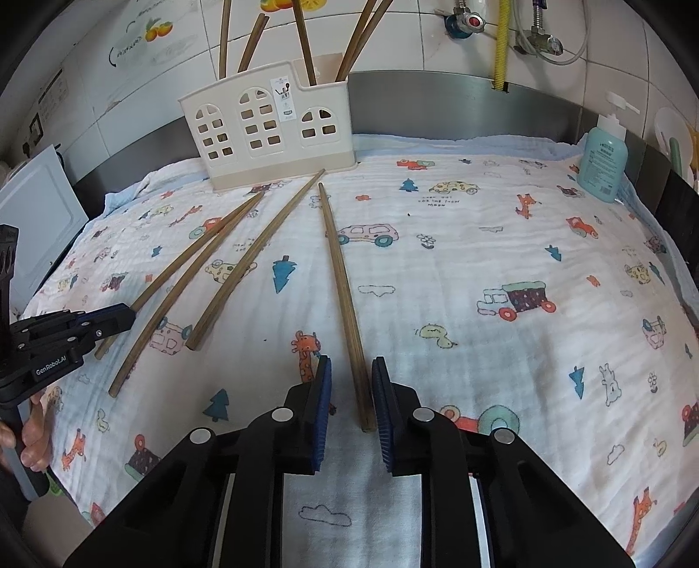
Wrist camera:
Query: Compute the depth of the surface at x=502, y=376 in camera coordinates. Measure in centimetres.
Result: 11.5 centimetres
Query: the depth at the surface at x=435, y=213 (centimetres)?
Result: 20.9 centimetres
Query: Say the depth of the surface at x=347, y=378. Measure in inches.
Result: 5.0 inches
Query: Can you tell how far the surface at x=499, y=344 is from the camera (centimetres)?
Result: 12.7 centimetres
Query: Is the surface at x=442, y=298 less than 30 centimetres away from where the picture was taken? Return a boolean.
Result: true
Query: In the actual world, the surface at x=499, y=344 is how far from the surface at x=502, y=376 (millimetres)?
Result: 19 millimetres
